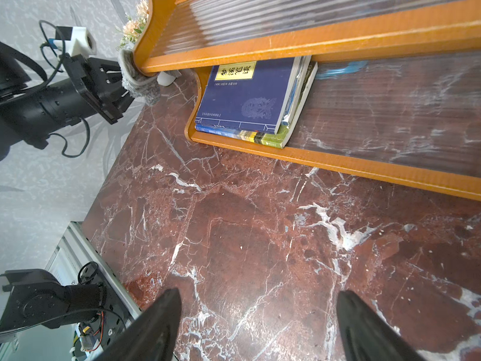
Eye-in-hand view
Lateral offset, tool tip to the bookshelf at (436, 26)?
Answer:
Right: 10.7 cm
Side offset from my fingertips to the fluffy grey cloth at (142, 85)?
Answer:
Left: 19.5 cm
